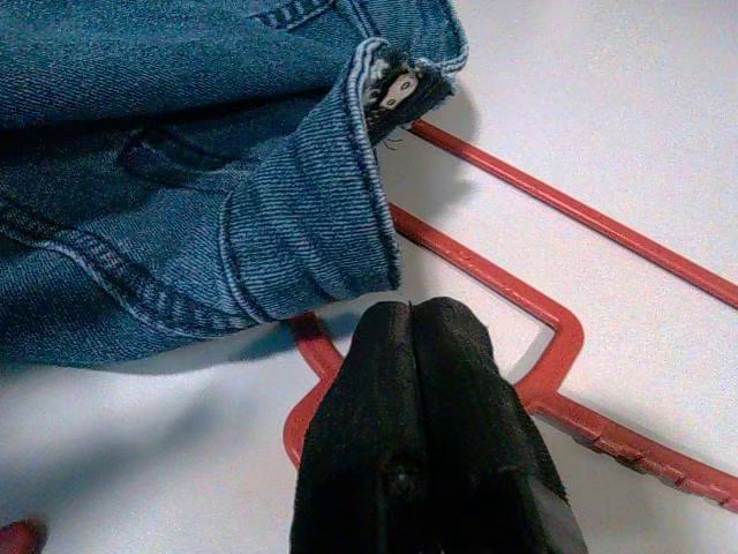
[request] depth from camera for pixel <446, 278>
[reply] approximately 0.133 metres
[request] Pixel <551, 257> closer than 0.3 metres to the lens? Reply YES or NO.
[reply] YES
[request] Give me the depth of pixel <210, 504>.
[reply] approximately 0.100 metres
[request] Is the separation between pixel <323, 365> and the camera under 0.3 metres? Reply YES or NO.
[reply] YES
[request] i need the depth for pixel <160, 54>
[reply] approximately 0.119 metres
[request] How far is pixel <551, 257> to pixel <210, 504>?
[reply] approximately 0.112 metres
[request] Any idea how far pixel <160, 54> is from pixel <323, 365>?
[reply] approximately 0.091 metres
[request] If I'm looking through this camera, how far away is pixel <581, 254>?
[reply] approximately 0.140 metres
